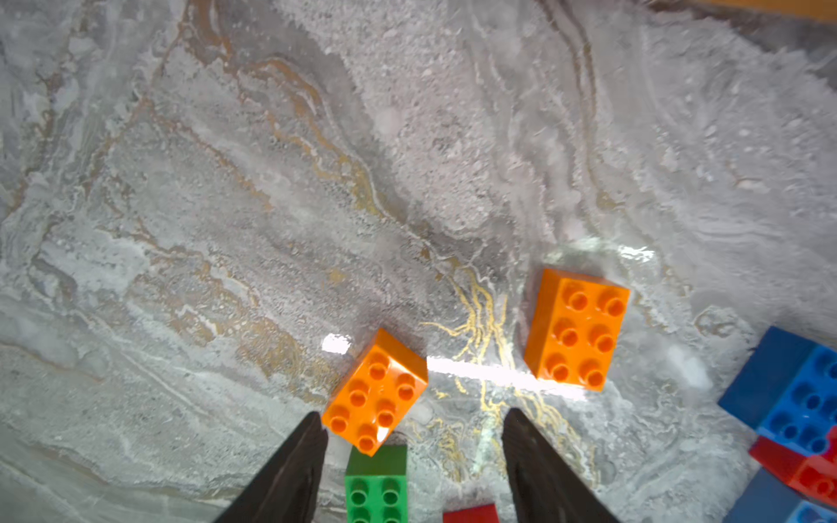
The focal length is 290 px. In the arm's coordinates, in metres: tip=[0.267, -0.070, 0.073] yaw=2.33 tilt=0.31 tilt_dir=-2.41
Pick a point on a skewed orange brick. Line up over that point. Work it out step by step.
Skewed orange brick: at (375, 392)
Spot straight below the gripper: (414, 339)
Error right in the image ≈ -0.019 m
Error up in the image ≈ -0.017 m
Image right, in the arm's axes = (cos(yaw), sin(yaw)) = (cos(2.33), sin(2.33)) = (-0.688, 0.725)
Image up, in the arm's axes = (-sin(yaw), cos(yaw)) = (-0.725, -0.688)
Move = error right × image right + error up × image up = -0.019 × (-0.688, 0.725) + (-0.017) × (-0.725, -0.688) = (0.025, -0.002) m
Goal = tip + move = (0.267, -0.070) + (0.025, -0.002) = (0.292, -0.072) m
Distance to move = √(0.025² + (-0.002)²) = 0.025 m
Lined up before the move (within 0.02 m)? 0.025 ≥ 0.02, so no
